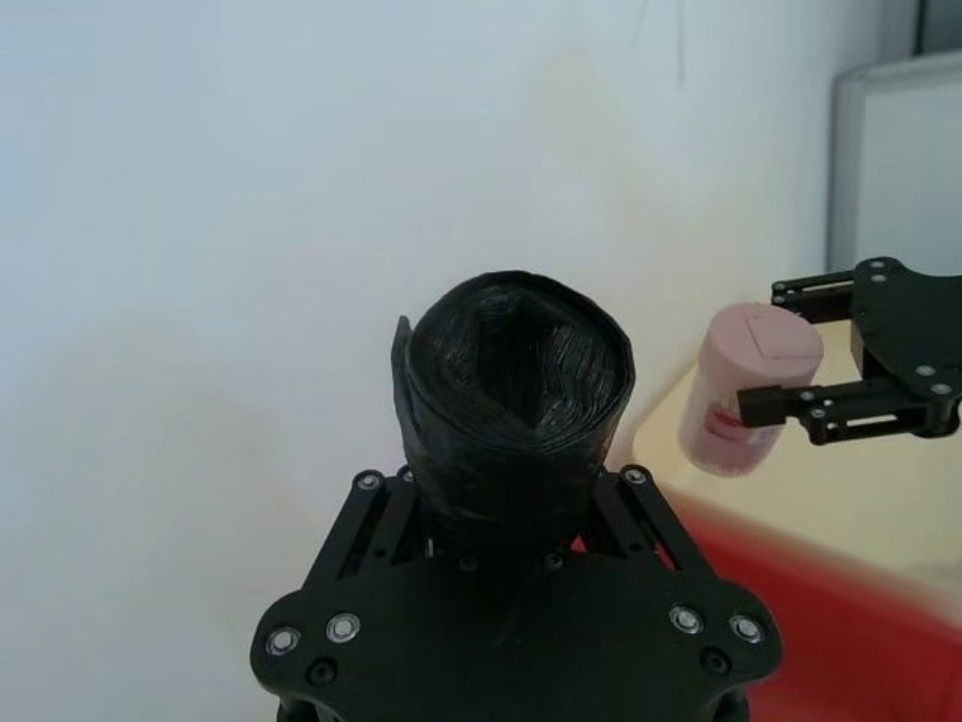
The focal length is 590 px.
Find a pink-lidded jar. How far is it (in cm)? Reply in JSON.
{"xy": [759, 345], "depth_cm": 26.0}
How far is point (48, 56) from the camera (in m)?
0.171
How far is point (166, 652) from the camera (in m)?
0.221
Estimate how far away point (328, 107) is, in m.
0.242
